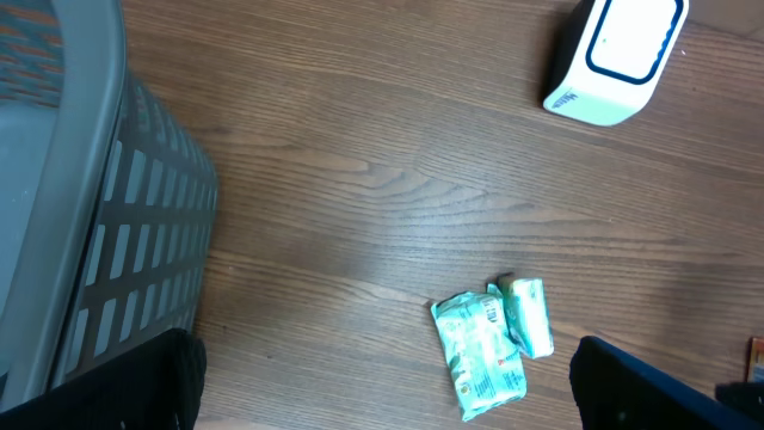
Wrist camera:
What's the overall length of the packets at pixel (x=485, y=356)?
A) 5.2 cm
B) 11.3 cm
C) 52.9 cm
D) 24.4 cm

B

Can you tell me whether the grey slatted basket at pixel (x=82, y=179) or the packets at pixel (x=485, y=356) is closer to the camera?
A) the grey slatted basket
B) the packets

A

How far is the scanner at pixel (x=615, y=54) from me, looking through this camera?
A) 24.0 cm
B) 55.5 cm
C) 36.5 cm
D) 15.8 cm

C

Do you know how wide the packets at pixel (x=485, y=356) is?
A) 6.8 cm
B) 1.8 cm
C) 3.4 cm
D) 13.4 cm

A

